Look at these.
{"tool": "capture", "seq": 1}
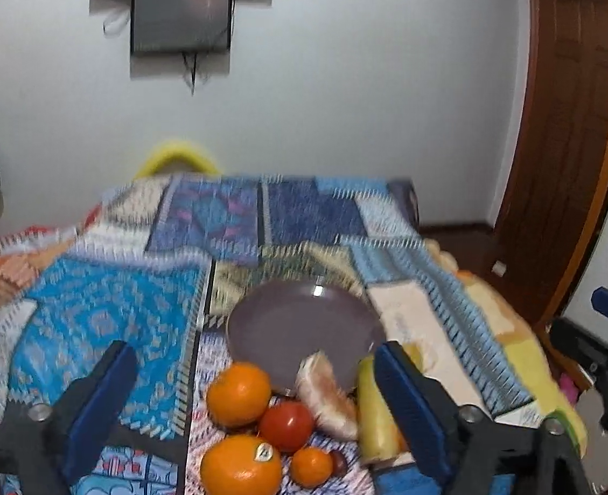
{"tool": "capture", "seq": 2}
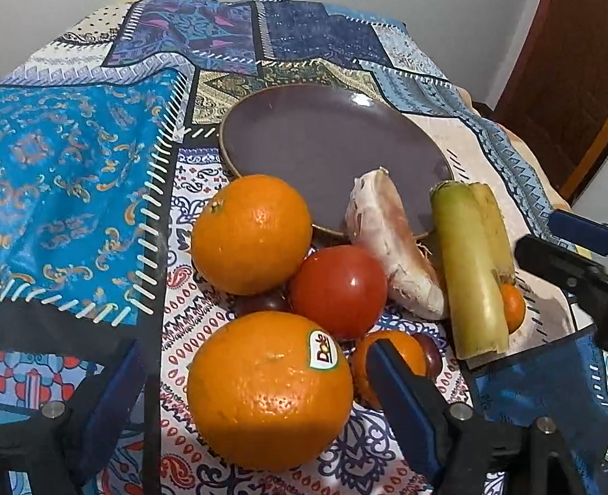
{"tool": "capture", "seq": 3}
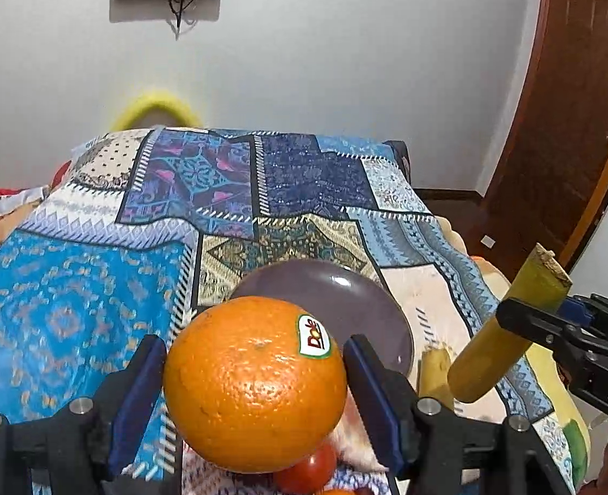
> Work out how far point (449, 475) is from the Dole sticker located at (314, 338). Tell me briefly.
About 0.063 m.
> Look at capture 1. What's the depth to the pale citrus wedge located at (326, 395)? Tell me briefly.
Approximately 0.290 m.
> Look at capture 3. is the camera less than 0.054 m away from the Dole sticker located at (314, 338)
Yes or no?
no
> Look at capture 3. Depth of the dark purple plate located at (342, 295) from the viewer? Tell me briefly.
Estimated at 0.372 m.
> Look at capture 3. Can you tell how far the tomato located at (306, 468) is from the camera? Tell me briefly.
It's about 0.190 m away.
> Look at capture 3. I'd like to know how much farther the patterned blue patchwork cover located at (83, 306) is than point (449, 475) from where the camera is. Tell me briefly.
Something like 0.209 m.
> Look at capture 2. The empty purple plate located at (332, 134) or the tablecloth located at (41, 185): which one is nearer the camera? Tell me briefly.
The tablecloth is nearer.
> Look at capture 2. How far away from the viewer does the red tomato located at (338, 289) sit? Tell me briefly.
Depth: 0.150 m.
